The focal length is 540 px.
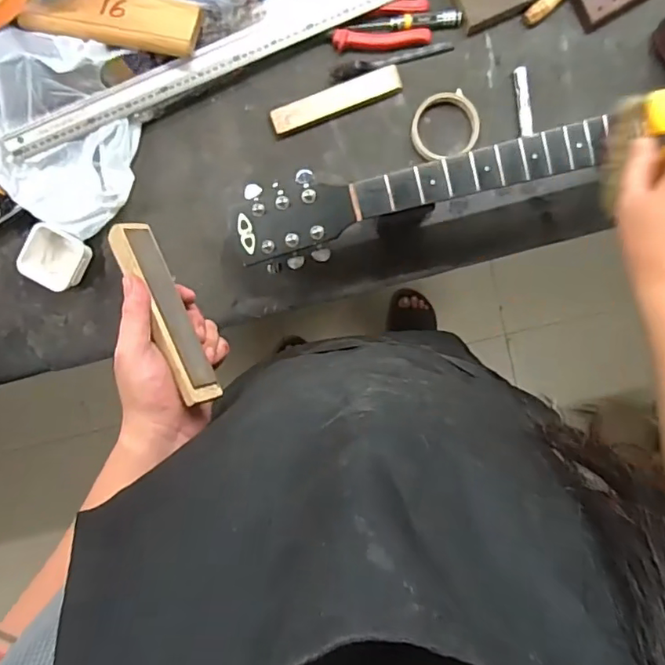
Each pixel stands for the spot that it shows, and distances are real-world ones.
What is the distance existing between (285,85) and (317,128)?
68 millimetres

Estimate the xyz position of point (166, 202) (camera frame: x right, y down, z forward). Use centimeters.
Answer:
(-22.4, -17.6, 72.5)

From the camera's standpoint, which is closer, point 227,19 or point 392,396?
point 392,396

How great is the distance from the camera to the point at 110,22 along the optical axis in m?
0.632

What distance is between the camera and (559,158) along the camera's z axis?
59.6 centimetres

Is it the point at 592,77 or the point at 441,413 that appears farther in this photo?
the point at 592,77

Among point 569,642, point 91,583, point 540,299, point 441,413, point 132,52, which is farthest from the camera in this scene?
point 540,299

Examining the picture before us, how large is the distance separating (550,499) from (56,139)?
0.706 m

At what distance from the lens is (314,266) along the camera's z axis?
0.672 meters

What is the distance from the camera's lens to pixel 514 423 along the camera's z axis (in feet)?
1.180

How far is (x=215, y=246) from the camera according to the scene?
0.742m

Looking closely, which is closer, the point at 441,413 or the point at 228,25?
the point at 441,413

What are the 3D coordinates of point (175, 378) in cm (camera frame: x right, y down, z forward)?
(-13.3, 3.9, 45.5)

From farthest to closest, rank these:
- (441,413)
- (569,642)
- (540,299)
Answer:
(540,299) → (441,413) → (569,642)

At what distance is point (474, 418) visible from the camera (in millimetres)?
336

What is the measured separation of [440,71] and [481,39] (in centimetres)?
6.7

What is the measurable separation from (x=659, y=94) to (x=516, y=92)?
23.3 centimetres

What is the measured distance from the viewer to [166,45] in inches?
25.47

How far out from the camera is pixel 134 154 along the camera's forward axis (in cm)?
71.7

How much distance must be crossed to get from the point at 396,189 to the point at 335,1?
0.276 meters

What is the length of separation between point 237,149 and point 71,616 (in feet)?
1.991

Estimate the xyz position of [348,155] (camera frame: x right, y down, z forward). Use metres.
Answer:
(0.021, -0.235, 0.714)

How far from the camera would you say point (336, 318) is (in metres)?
1.464
